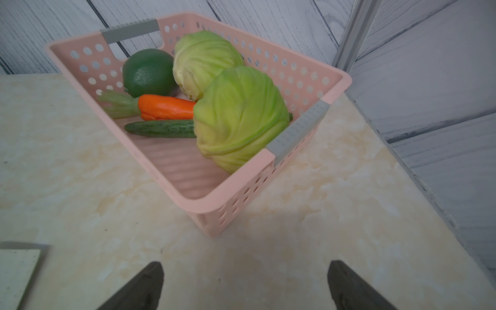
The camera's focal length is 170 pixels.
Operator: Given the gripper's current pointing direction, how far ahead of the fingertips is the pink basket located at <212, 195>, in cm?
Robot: 1.4
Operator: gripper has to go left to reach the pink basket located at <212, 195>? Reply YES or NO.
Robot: YES
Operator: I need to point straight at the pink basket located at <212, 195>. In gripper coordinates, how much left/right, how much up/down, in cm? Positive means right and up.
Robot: -1.9, 3.0
